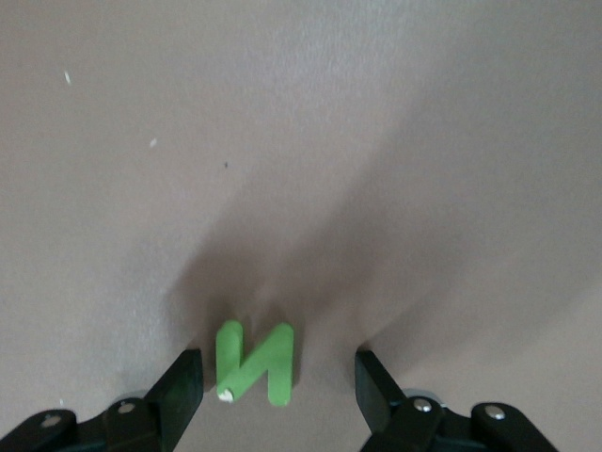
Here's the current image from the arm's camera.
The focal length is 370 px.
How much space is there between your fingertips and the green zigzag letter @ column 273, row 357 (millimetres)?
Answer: 26 mm
